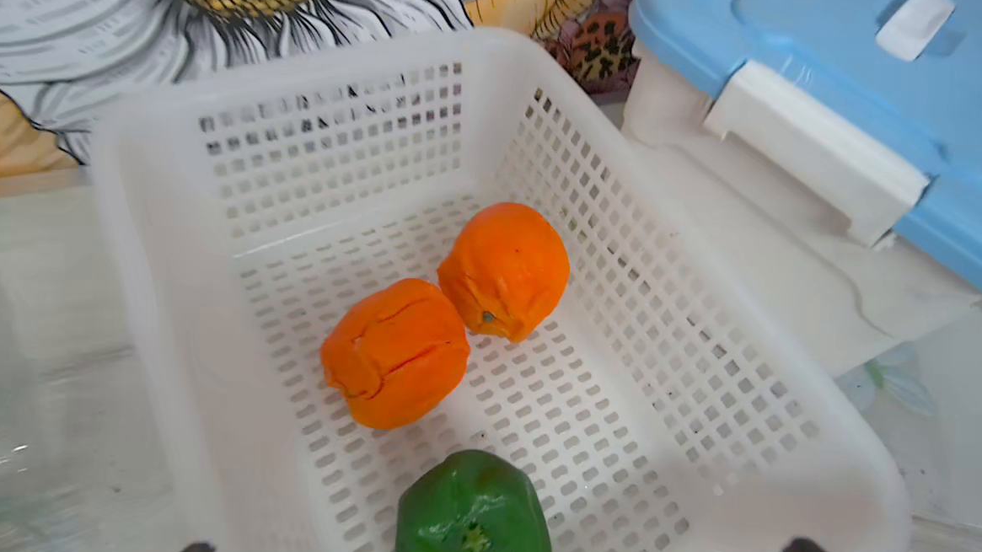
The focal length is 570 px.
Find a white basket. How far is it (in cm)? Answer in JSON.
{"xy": [296, 183], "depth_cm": 35.3}
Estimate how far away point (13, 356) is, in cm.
30.3
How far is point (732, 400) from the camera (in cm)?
31.9
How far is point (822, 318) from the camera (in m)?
0.336
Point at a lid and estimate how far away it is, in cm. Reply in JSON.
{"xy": [953, 60], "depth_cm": 32.7}
